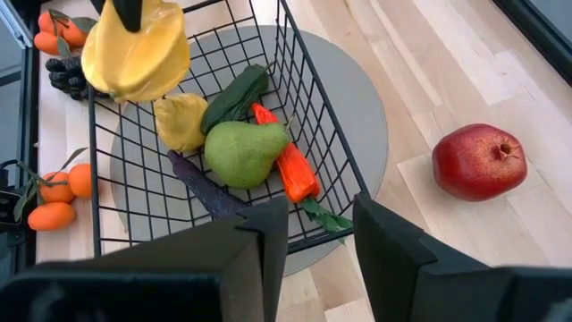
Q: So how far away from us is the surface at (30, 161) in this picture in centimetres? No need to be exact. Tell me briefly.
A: The surface at (30, 161) is at a depth of 41 cm.
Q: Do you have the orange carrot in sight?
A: yes
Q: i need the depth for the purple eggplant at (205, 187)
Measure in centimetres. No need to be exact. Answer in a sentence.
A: In this image, the depth of the purple eggplant at (205, 187) is roughly 34 cm.
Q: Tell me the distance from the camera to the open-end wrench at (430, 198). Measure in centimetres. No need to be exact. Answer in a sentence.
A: I can't tell, because I don't see any open-end wrench.
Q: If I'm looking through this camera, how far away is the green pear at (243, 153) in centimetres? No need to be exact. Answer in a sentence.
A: In camera coordinates, the green pear at (243, 153) has a depth of 30 cm.
